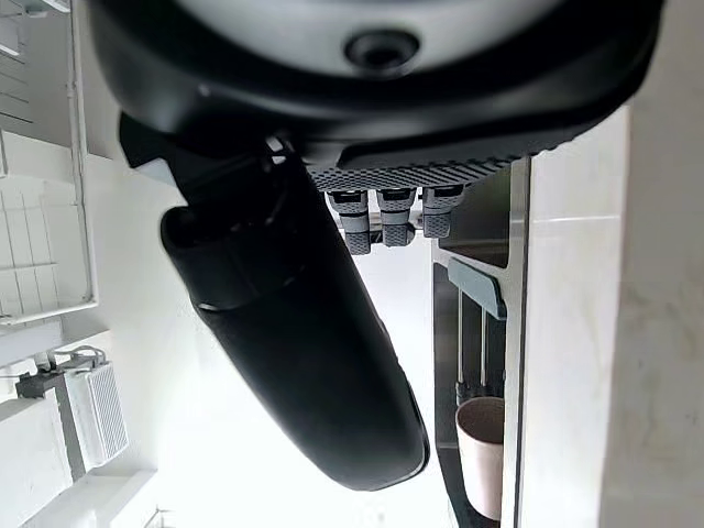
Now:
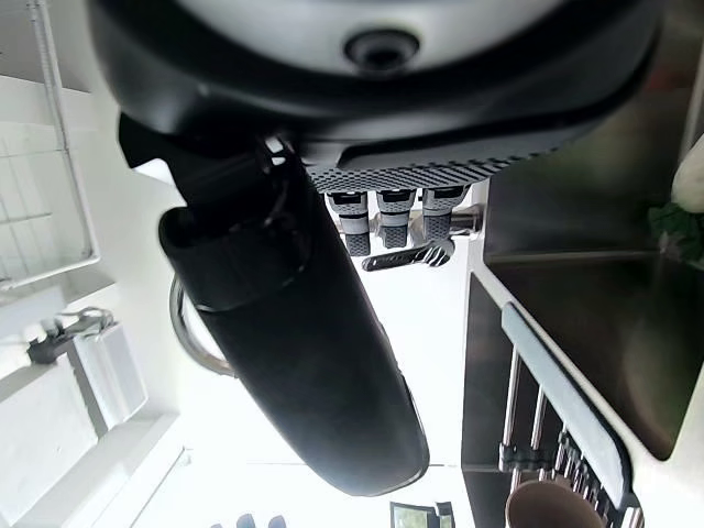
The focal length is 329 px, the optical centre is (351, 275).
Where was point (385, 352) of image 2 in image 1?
on the gripper
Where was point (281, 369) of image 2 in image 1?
on the gripper
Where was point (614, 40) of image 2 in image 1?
on the gripper
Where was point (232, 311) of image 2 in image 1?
on the gripper
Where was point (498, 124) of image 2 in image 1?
on the gripper
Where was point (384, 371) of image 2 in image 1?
on the gripper
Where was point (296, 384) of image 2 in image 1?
on the gripper
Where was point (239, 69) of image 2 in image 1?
on the gripper
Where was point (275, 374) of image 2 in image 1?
on the gripper
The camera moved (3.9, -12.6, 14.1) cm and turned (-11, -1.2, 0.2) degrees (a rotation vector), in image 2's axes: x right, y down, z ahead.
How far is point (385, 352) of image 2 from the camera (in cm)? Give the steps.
Same point in image 1: it moves with the camera, so can't triangulate
Depth by eye ≈ 6.9 cm
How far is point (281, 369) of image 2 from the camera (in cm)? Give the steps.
Same point in image 1: it moves with the camera, so can't triangulate
Depth by eye ≈ 6.4 cm
